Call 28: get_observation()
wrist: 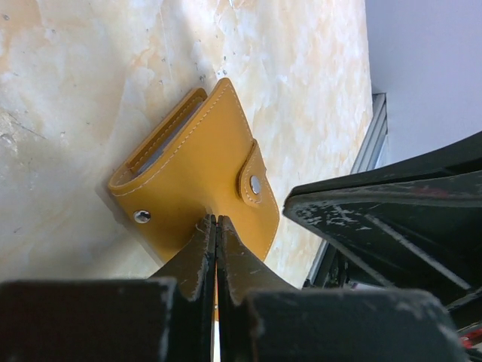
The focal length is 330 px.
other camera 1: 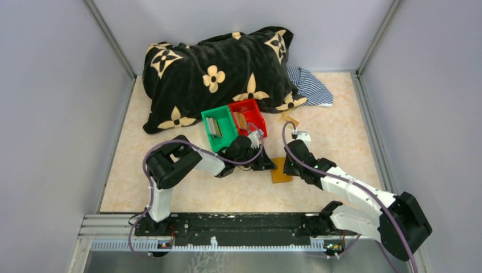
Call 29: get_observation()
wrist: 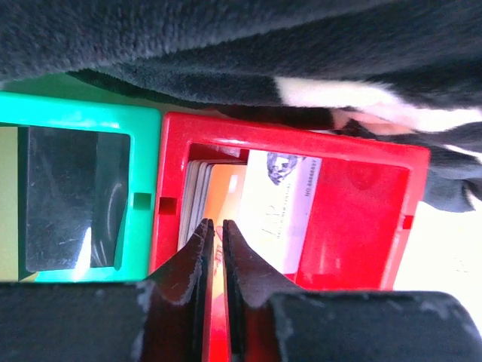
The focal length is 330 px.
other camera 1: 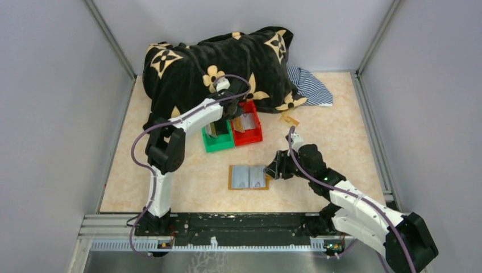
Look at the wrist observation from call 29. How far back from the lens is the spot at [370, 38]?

It's about 73 millimeters away.

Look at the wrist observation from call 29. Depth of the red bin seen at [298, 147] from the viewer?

It's 130 millimeters away.

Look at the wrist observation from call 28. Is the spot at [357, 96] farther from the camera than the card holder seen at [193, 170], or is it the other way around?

The spot at [357, 96], by depth.

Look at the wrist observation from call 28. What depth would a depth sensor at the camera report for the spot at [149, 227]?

Estimated at 128 millimeters.

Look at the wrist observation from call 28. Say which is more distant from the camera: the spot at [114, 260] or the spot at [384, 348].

That's the spot at [114, 260].

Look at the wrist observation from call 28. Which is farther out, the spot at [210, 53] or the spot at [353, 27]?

The farther one is the spot at [353, 27].

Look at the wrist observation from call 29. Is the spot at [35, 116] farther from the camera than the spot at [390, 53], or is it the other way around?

It would be the spot at [35, 116].

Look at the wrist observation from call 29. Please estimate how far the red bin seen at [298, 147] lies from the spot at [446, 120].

Best guess: 49 millimeters.

